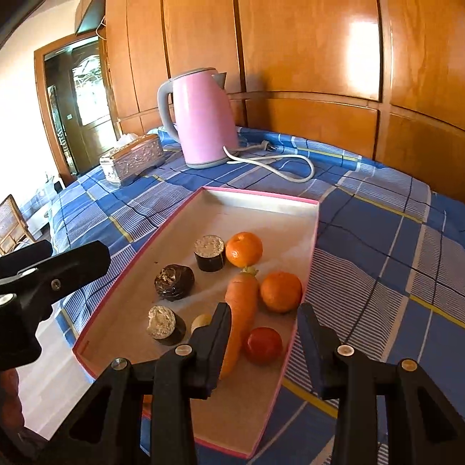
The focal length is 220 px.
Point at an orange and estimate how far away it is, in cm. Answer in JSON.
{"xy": [243, 249], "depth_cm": 22.6}
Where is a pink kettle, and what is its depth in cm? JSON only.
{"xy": [204, 115], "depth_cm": 40.7}
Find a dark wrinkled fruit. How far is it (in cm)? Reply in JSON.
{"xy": [176, 280], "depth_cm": 20.6}
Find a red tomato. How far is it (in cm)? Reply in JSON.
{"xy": [263, 347], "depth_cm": 15.8}
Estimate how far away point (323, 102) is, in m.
0.416
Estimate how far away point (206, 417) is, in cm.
13.3
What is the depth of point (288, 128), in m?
0.512
